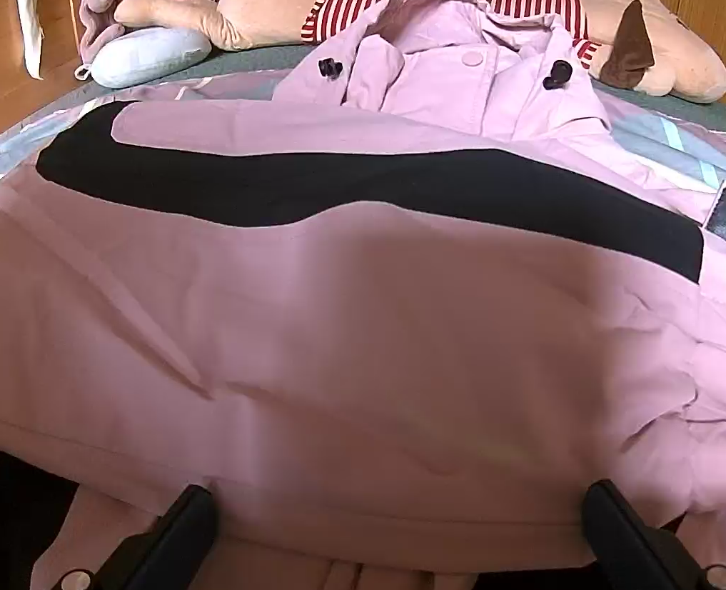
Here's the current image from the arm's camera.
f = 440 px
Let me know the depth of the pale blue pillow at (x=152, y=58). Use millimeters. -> 665
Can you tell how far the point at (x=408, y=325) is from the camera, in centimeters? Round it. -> 12
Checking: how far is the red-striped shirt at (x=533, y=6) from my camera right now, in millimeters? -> 655
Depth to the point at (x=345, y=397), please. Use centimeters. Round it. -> 11
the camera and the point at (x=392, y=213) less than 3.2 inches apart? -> no
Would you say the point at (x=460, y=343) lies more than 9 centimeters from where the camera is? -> yes
